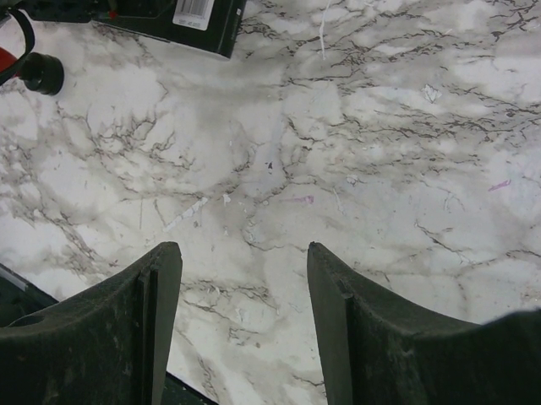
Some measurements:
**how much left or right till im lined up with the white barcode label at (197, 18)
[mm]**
Maybe 38 mm left.

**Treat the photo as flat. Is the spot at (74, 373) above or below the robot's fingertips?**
In the photo, the spot at (74, 373) is below the robot's fingertips.

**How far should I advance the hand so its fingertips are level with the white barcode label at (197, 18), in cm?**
Still 20 cm.

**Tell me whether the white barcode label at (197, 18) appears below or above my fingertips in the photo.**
The white barcode label at (197, 18) appears above the fingertips in the photo.

